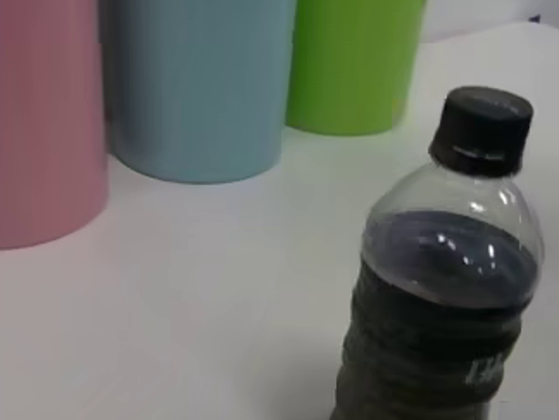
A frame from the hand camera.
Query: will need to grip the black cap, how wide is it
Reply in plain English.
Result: I'd put it at 0.028 m.
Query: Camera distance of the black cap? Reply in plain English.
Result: 0.225 m or so.
